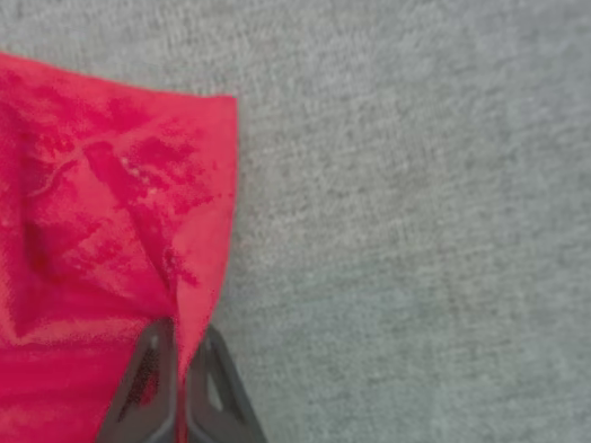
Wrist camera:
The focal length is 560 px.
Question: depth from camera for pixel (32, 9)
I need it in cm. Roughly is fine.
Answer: Measured from the camera, pixel (32, 9) is 10 cm away.

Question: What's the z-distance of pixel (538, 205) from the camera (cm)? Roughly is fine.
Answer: The camera is separated from pixel (538, 205) by 10 cm.

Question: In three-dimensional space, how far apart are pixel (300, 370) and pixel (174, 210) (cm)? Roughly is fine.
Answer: Measured in 3D, the distance from pixel (300, 370) to pixel (174, 210) is 4 cm.

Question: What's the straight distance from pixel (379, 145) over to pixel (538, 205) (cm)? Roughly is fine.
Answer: The real-world distance between pixel (379, 145) and pixel (538, 205) is approximately 3 cm.

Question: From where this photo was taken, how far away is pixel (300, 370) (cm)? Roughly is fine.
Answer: The range from the camera to pixel (300, 370) is 10 cm.

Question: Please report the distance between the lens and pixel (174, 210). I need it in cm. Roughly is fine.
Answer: The camera sees pixel (174, 210) at a depth of 9 cm.

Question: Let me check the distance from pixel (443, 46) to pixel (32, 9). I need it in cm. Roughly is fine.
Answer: The real-world distance between pixel (443, 46) and pixel (32, 9) is approximately 7 cm.

